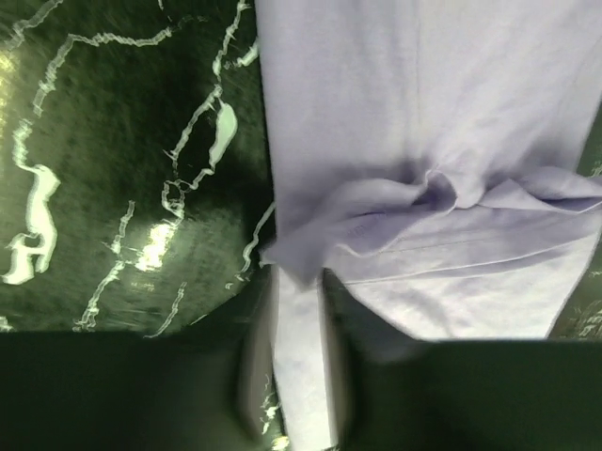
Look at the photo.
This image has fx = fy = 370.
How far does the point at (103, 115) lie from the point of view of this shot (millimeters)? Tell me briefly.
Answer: About 137mm.
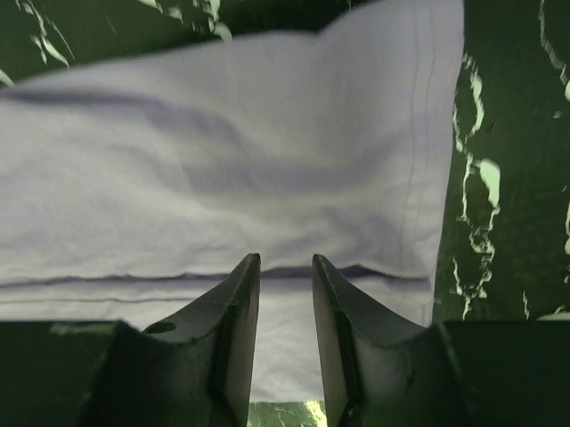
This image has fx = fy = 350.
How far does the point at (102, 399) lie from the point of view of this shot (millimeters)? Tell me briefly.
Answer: About 33mm.
